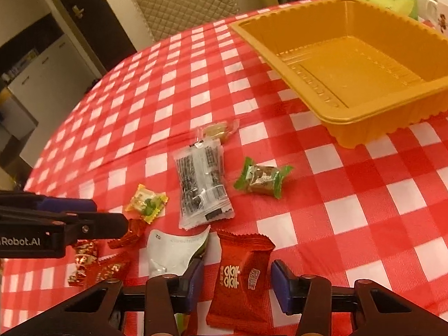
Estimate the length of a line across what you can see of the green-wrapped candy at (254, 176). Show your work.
True size ≈ 3.8 cm
Opposite edges: (239, 173), (283, 182)
Size in pixels = √((283 − 239)² + (182 − 173)²) = 45 px
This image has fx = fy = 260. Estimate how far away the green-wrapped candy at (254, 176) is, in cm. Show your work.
Distance from the camera = focal length × true size / size in pixels = 260 × 3.8 / 45 = 22.0 cm
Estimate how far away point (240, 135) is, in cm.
25.9
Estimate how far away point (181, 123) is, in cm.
30.5
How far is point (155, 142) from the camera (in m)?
0.29
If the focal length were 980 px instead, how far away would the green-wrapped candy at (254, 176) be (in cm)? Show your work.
Distance from the camera = focal length × true size / size in pixels = 980 × 3.8 / 45 = 82.8 cm
